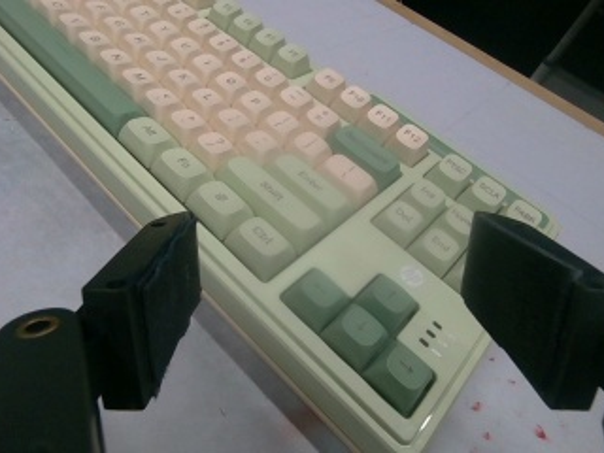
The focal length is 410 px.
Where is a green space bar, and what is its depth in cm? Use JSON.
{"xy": [100, 97], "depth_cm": 18.3}
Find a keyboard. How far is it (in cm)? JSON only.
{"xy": [231, 133], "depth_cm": 18.9}
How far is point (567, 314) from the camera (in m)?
0.069
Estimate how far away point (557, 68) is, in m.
1.420
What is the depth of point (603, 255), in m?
0.252
